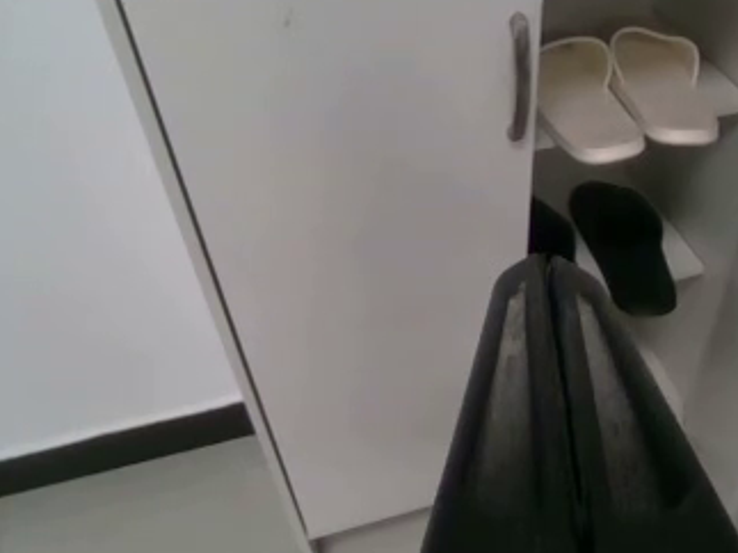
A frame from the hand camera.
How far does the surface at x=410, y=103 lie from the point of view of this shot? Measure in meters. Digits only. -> 0.476
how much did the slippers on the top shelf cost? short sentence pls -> I can't tell their price from the photo.
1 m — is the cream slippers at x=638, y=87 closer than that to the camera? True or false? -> true
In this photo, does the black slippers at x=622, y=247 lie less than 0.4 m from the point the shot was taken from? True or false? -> false
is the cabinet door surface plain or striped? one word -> Plain
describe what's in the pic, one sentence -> A gripper points at a white cabinet with a metal-handled door, next to open shelves holding cream and black slippers.
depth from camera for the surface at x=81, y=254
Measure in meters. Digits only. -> 0.837
